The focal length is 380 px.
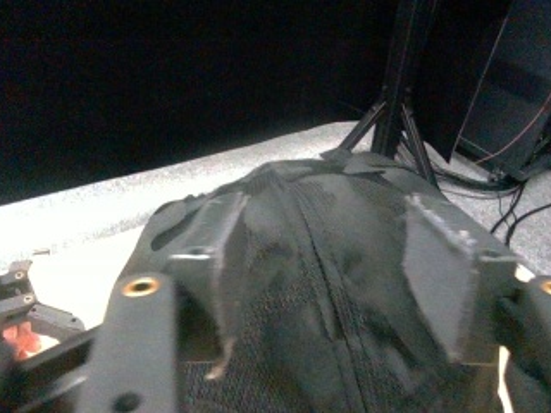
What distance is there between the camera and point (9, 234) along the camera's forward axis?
1025 millimetres

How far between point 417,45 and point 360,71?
0.701 ft

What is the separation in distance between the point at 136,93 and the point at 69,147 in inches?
9.12

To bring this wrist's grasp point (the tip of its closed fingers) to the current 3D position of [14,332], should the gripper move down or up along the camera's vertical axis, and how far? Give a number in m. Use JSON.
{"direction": "down", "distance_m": 0.080}

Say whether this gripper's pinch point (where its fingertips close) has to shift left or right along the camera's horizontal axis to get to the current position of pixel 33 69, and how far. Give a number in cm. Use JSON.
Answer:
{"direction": "left", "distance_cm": 56.8}

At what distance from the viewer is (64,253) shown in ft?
1.477

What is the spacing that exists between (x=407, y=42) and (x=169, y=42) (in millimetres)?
803

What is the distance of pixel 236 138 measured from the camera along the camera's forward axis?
1.276 m

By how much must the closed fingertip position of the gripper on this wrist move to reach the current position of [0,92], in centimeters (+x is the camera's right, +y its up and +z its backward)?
(-63.9, 26.8, -75.9)

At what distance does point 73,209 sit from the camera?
1087 millimetres

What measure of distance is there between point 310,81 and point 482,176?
873 millimetres

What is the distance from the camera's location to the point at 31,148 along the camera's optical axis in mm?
979

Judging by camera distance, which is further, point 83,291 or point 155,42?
point 155,42

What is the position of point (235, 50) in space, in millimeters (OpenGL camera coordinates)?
(-116, 450, -1083)

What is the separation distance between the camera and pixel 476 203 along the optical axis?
1.453 metres

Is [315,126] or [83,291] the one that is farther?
[315,126]

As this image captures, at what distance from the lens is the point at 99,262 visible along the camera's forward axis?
440 millimetres

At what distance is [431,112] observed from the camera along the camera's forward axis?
1406 mm

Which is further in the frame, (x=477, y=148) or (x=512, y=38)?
(x=477, y=148)

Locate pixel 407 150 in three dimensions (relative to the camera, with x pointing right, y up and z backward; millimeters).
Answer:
(572, 242, -1601)

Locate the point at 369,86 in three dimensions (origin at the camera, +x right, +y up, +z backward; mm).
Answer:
(360, 458, -1418)

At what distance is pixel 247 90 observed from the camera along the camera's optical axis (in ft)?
3.873

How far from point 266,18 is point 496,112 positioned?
0.867 metres

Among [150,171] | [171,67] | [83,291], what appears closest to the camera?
[83,291]

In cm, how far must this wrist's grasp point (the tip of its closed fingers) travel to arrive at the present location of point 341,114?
140.2

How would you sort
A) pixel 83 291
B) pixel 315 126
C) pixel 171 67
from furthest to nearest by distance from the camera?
pixel 315 126 > pixel 171 67 > pixel 83 291

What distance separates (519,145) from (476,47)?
16.23 inches
